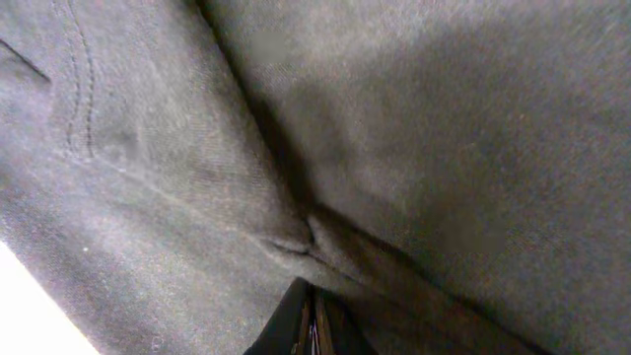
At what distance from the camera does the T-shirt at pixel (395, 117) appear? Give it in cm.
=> 8.0 cm
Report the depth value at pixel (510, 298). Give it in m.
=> 0.077 m
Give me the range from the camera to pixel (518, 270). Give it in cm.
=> 7.6 cm
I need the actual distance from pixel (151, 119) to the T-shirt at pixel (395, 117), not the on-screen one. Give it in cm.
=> 7.3 cm
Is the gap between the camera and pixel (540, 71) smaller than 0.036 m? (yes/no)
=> no
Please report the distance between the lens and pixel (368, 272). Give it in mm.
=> 83 mm
